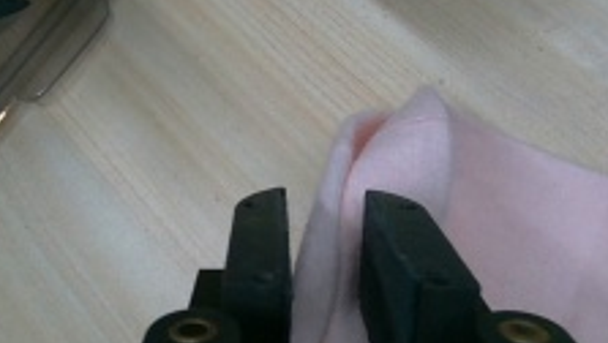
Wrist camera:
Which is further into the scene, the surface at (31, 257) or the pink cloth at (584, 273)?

surface at (31, 257)

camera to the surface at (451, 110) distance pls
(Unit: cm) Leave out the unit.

16.2

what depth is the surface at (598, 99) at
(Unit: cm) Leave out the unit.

15.4

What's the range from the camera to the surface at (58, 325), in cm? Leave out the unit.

17.5

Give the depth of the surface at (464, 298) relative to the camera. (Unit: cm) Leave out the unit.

7.4

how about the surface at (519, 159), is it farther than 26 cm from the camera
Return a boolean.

false

